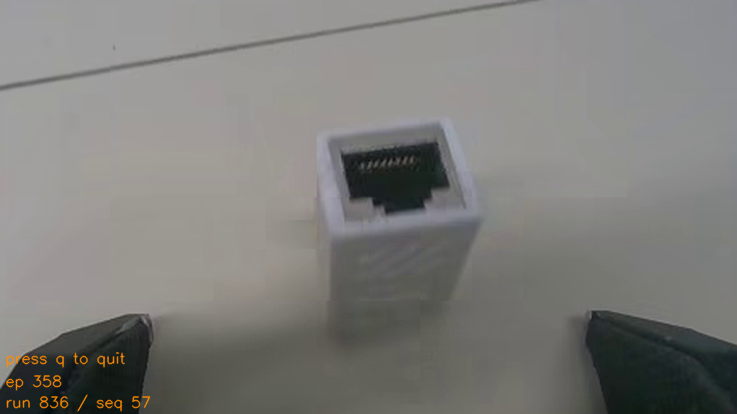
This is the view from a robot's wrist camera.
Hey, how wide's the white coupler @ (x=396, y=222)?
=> 2.1 centimetres wide.
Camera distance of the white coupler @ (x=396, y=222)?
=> Close to 8.3 centimetres.
